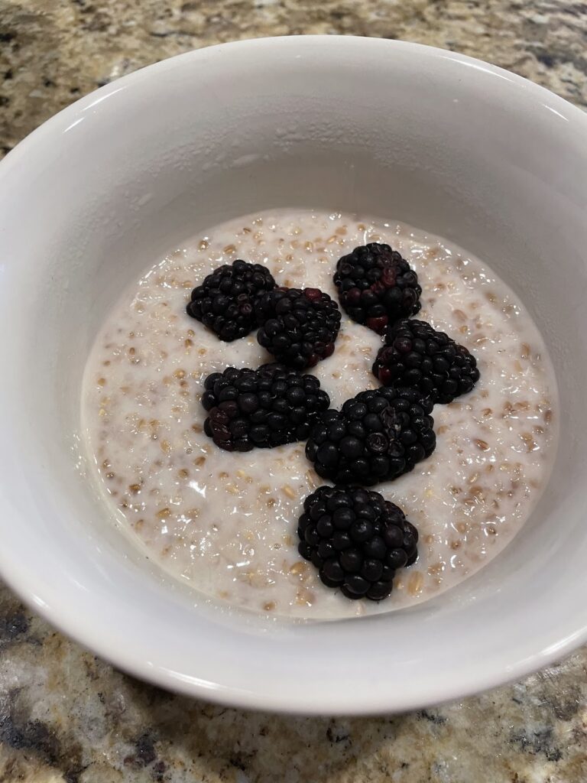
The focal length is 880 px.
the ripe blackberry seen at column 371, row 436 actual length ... 0.027 metres.
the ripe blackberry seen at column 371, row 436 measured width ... 0.019 metres.
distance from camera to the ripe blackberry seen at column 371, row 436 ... 0.182 metres.
